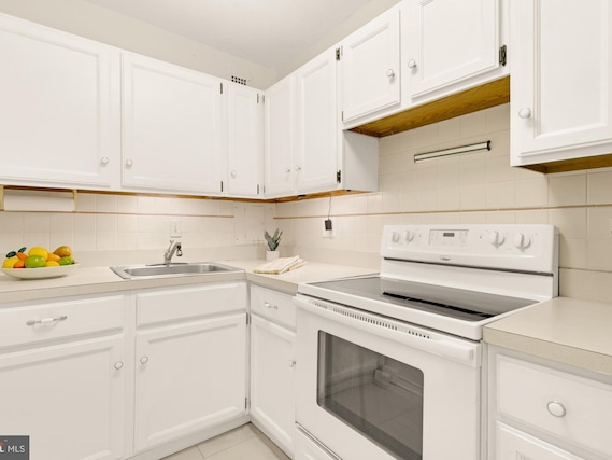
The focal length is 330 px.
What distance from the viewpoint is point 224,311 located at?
1.85 m

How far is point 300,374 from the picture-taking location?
1465 mm

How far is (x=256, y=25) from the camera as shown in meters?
2.23

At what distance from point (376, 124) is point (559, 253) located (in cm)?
99

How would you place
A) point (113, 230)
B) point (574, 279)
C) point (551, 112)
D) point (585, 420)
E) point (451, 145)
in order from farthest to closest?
point (113, 230) → point (451, 145) → point (574, 279) → point (551, 112) → point (585, 420)

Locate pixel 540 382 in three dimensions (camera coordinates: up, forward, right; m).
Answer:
(-0.36, 0.78, 0.55)

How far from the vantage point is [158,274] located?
212 centimetres

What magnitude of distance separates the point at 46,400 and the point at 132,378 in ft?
1.08

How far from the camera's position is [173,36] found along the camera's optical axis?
233cm

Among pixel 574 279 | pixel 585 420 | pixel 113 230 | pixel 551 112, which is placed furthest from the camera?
pixel 113 230

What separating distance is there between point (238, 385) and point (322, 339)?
825mm

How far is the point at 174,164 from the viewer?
203cm

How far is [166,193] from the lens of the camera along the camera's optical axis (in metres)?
2.00

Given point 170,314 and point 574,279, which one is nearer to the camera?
point 574,279

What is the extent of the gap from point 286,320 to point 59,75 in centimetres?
170

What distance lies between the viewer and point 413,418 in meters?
1.03

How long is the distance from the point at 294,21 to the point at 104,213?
5.81 feet

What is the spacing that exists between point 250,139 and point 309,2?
36.1 inches

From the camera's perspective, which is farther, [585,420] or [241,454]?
[241,454]

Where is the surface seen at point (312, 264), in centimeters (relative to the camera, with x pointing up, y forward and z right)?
(-24, 228, 4)

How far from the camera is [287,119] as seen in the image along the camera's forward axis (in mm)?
2162

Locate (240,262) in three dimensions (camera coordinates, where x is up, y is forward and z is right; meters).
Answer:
(-0.24, 2.47, -0.50)

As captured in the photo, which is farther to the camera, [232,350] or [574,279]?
[232,350]
